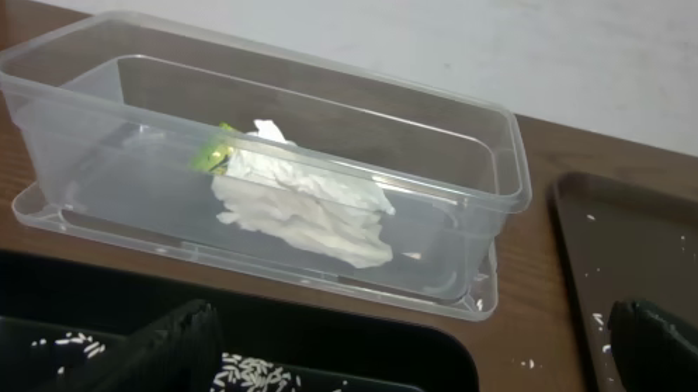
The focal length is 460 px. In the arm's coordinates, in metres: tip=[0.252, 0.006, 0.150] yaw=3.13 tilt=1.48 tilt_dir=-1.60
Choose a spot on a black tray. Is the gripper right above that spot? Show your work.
Black tray: pixel (34, 298)
Spot straight below the gripper: below the picture
Error right in the picture ≈ -0.166 m
Error up in the picture ≈ 0.099 m
Picture right, in the arm's axes = (cos(yaw), sin(yaw)) = (cos(3.13), sin(3.13)) = (-1.000, 0.012)
Picture up, in the arm's axes = (-sin(yaw), cos(yaw)) = (-0.012, -1.000)
Move = error right × picture right + error up × picture up = -0.166 × (-1.000, 0.012) + 0.099 × (-0.012, -1.000) = (0.165, -0.101) m
Goal = tip + move = (0.252, 0.006) + (0.165, -0.101) = (0.417, -0.095) m
Length of the move = √(0.165² + (-0.101)²) = 0.193 m
Lined up (within 0.02 m)? 0.193 ≥ 0.02, so no
